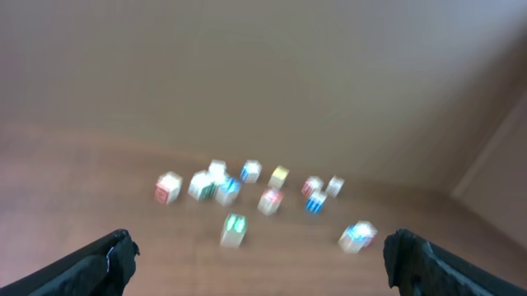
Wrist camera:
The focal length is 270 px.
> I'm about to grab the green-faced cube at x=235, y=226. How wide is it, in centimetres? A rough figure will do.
about 3 centimetres
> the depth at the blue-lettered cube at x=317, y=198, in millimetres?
about 569 millimetres
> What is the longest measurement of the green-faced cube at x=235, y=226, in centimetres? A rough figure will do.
about 5 centimetres
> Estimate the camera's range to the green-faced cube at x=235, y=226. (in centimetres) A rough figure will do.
about 41 centimetres
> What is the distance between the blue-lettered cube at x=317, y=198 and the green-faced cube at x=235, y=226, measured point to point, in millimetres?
about 225 millimetres
